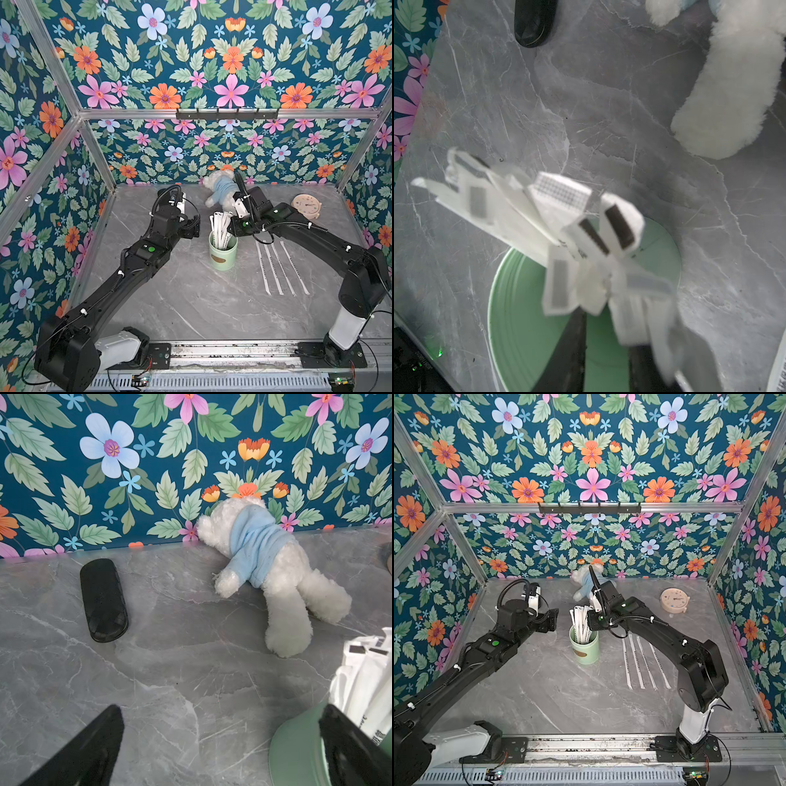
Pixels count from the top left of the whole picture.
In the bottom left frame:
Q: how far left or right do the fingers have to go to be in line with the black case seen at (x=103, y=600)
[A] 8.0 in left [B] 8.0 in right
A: A
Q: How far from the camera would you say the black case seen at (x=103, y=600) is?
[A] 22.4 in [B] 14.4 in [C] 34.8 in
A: B
